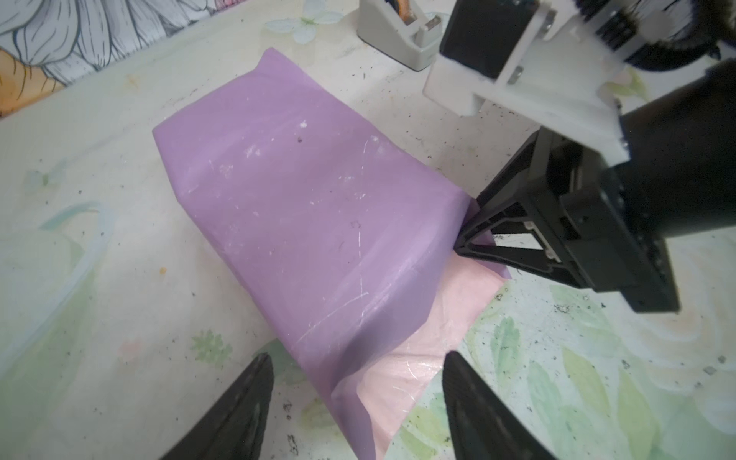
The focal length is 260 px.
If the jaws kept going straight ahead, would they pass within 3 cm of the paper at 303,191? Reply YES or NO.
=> NO
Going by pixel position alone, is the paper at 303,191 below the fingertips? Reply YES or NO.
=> NO
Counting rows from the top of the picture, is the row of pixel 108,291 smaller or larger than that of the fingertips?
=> smaller
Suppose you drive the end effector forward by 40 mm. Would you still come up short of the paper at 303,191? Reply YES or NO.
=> YES
